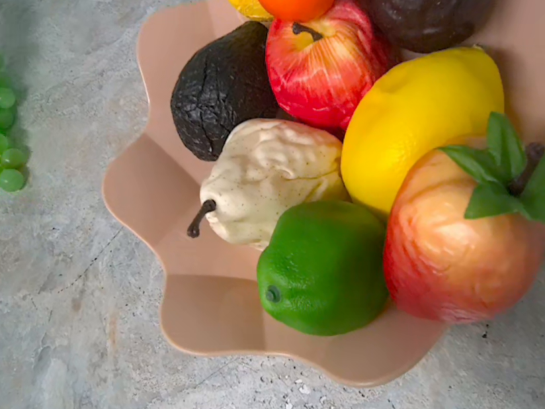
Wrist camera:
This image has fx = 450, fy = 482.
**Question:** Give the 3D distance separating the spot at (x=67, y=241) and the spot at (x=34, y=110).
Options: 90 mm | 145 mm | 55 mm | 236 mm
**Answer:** 145 mm

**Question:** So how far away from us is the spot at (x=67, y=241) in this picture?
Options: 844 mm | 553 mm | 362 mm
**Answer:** 362 mm

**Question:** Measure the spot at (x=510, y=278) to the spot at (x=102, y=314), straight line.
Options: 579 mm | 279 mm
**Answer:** 279 mm

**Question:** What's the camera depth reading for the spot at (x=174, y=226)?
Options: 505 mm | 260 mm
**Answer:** 260 mm

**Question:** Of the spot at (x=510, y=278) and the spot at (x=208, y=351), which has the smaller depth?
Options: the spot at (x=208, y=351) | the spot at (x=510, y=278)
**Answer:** the spot at (x=510, y=278)

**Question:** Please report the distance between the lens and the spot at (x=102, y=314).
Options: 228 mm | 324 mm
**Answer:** 324 mm

